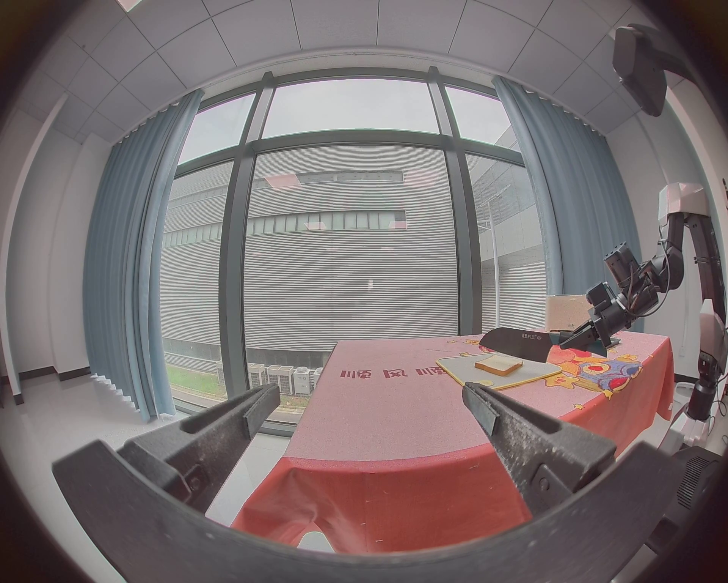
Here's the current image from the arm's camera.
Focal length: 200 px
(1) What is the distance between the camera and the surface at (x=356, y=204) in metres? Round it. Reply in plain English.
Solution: In camera coordinates, the surface at (x=356, y=204) has a depth of 1.2 m.
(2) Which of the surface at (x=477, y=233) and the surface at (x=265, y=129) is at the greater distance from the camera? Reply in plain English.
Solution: Between the surface at (x=477, y=233) and the surface at (x=265, y=129), the one lying at greater depth is the surface at (x=265, y=129).
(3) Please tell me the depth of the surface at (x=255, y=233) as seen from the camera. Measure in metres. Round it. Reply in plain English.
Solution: In this image, the depth of the surface at (x=255, y=233) is roughly 1.2 m.
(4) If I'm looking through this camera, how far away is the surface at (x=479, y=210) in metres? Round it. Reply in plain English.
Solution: The surface at (x=479, y=210) appears at a camera distance of 1.2 m.
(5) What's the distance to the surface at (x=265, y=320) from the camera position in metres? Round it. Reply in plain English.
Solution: The surface at (x=265, y=320) appears at a camera distance of 1.2 m.
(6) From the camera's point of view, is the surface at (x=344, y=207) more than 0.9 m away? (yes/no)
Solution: yes
